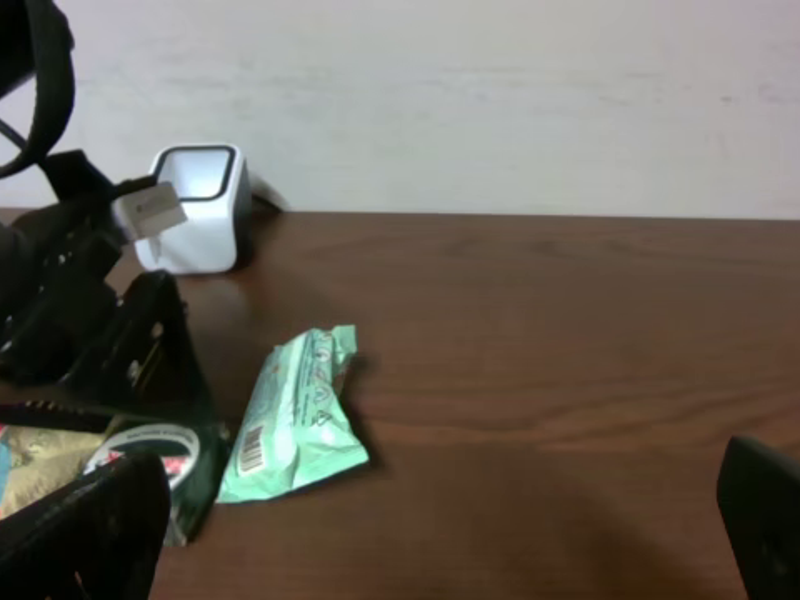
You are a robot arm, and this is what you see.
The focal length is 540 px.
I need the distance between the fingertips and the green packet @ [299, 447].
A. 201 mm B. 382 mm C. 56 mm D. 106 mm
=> A
